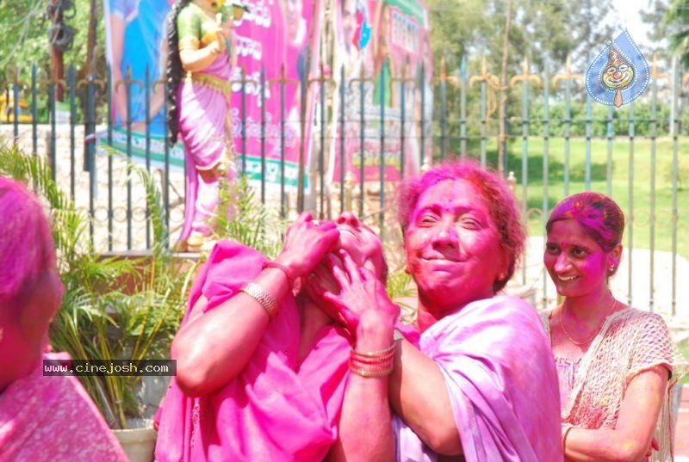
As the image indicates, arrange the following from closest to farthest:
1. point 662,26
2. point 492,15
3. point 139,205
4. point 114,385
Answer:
point 114,385 < point 139,205 < point 662,26 < point 492,15

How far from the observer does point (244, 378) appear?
186 centimetres

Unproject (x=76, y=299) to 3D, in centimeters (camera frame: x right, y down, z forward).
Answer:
(-149, 38, 528)

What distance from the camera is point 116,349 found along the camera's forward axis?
5633 millimetres

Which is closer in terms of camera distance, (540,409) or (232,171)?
(540,409)

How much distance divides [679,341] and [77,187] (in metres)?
6.85

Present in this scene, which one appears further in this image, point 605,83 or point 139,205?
point 139,205

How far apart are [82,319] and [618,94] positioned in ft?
11.3

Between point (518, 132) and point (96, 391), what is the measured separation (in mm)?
29745

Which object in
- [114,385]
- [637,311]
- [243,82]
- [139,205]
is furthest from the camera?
[139,205]

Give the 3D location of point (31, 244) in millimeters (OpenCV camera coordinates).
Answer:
(-453, 20, 1379)

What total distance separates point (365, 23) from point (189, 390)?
1604 cm

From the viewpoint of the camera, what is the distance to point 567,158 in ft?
25.9

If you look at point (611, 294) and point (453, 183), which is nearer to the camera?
point (453, 183)

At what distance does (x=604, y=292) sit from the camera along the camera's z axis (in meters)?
2.88

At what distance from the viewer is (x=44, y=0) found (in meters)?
14.6

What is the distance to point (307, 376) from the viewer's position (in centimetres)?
189

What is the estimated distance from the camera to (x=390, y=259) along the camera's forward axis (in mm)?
6266

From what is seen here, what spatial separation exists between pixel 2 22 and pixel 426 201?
1463cm

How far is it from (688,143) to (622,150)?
261 inches

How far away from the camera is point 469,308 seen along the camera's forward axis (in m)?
2.06

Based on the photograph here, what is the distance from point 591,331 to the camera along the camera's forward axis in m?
2.81

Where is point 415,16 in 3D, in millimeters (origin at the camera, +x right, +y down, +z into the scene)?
(1533, -4628, 20547)
